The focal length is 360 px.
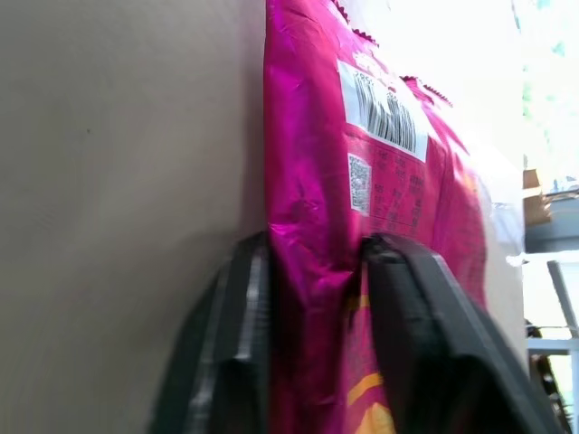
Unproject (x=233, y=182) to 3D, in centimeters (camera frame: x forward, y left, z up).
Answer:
(10.0, 1.4, 1.0)

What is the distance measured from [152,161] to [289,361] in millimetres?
56

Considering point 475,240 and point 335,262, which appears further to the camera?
point 475,240

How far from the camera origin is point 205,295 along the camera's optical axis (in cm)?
6.9

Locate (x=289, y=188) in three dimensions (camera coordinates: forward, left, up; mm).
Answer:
(87, -1, 7)

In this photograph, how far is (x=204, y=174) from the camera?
0.306ft

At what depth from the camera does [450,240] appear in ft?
0.469

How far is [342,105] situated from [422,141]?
47 mm

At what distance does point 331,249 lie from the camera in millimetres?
84

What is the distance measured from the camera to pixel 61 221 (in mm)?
69

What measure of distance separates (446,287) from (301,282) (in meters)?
0.030

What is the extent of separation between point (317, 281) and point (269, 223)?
1.8 cm

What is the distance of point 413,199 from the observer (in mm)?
124

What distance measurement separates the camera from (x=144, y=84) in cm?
8.4

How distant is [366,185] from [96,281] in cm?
7.0

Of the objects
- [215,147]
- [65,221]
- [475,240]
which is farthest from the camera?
[475,240]

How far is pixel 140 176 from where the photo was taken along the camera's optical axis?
0.081m

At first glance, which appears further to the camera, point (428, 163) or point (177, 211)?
point (428, 163)

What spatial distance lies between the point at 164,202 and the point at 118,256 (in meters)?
0.016

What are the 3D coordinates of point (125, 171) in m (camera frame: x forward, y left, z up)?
(0.078, 0.035, 0.010)

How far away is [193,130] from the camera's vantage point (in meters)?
0.093

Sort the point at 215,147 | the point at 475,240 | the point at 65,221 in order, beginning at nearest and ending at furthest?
the point at 65,221 < the point at 215,147 < the point at 475,240
